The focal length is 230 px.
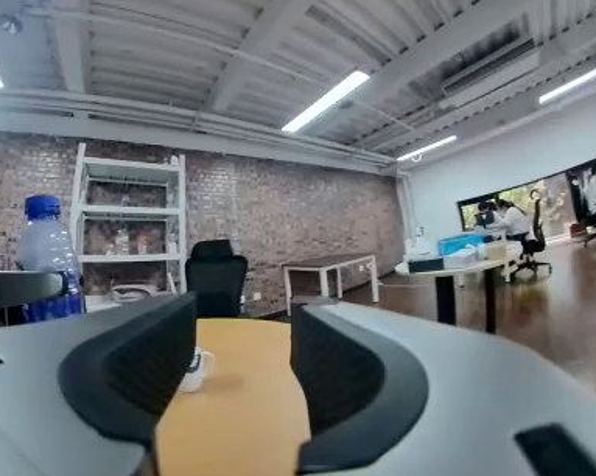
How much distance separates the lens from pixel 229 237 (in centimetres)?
290.5

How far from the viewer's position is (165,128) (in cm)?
237.6

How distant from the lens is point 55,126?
149.6 cm

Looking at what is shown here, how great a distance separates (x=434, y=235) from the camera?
203.88 inches

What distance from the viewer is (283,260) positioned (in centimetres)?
344.4

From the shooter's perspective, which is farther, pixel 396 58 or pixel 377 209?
pixel 377 209

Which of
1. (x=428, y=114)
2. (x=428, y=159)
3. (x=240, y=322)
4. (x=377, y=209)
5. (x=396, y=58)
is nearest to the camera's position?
(x=240, y=322)

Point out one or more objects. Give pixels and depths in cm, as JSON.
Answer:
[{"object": "red brick wall", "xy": [288, 209], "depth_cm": 359.1}]

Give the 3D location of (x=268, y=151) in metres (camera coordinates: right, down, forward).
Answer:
(-0.425, -1.311, 3.408)

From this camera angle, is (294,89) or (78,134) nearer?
(78,134)

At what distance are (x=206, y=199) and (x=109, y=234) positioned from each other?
1205 mm

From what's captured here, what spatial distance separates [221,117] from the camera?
2341 mm

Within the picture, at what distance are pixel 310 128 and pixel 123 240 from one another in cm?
300.5

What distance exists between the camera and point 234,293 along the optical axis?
167.0 centimetres

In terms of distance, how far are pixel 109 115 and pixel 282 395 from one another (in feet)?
9.294

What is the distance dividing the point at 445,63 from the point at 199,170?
3.571 m

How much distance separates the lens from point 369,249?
192.37 inches

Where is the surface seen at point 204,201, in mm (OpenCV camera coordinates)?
(-1141, -426, 2714)
